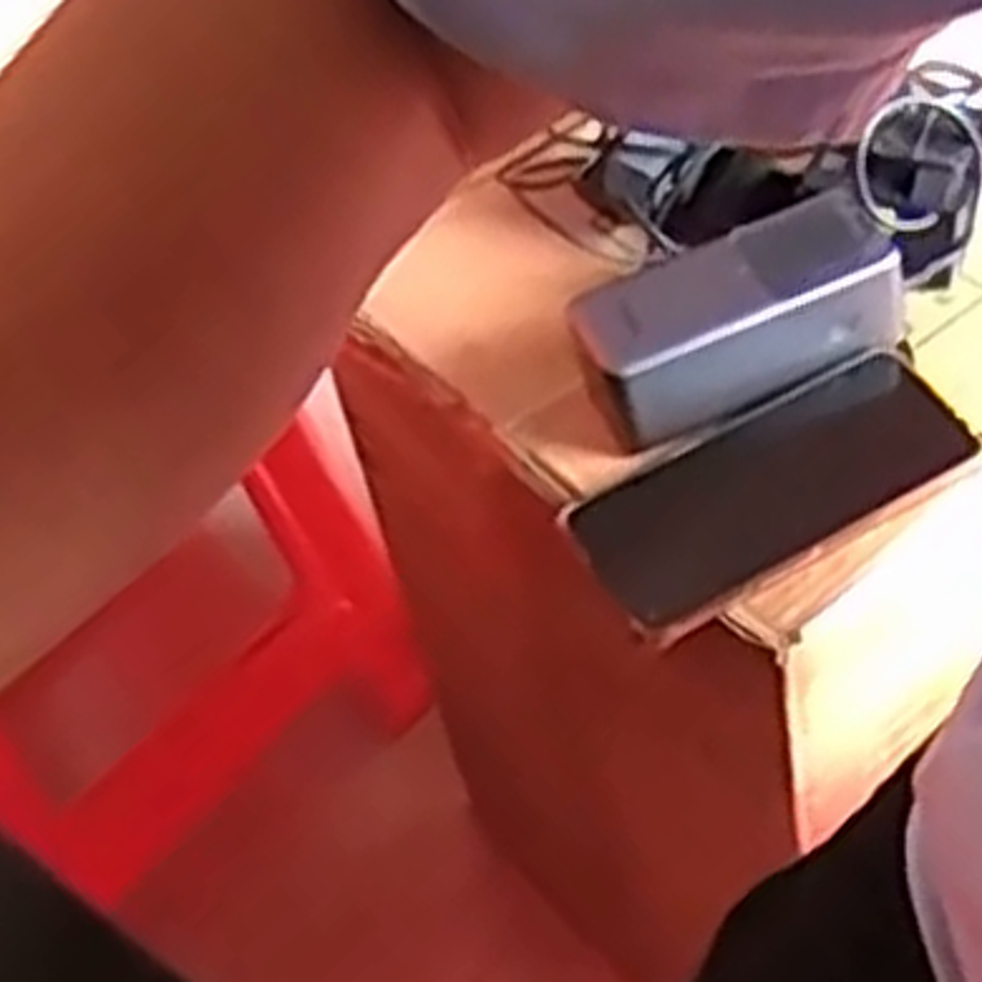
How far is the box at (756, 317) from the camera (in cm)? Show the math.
Endpoints: (595, 380), (899, 253)
True span ≈ 13.5 cm
Span in the image = √((899 − 595)² + (380 − 253)²) = 329 px
Focal length ≈ 1780 px
Depth = focal length × true span / span in the image = 1780 × 13.5 / 329 = 73.0 cm
